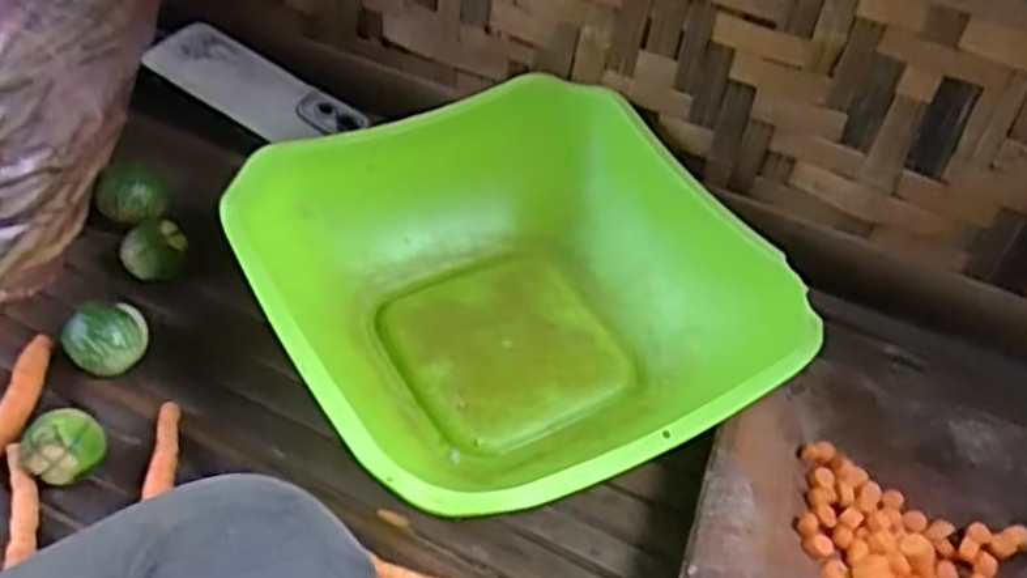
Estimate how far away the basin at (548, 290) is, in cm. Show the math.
Edges: (350, 453), (772, 244)
Real size ≈ 28.5 cm
Size in the image = √((772 − 350)² + (453 − 244)²) = 471 px
Focal length ≈ 910 px
Distance from the camera = focal length × real size ÷ size in the image = 910 × 28.5 ÷ 471 = 55.1 cm
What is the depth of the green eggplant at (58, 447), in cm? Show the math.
Edges: (19, 446), (108, 446)
Real size ≈ 4.8 cm
Size in the image = 108 − 19 = 89 px
Distance from the camera = focal length × real size ÷ size in the image = 910 × 4.8 ÷ 89 = 49.1 cm
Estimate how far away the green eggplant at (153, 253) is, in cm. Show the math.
Edges: (118, 250), (187, 250)
Real size ≈ 4.6 cm
Size in the image = 187 − 118 = 69 px
Distance from the camera = focal length × real size ÷ size in the image = 910 × 4.6 ÷ 69 = 60.7 cm
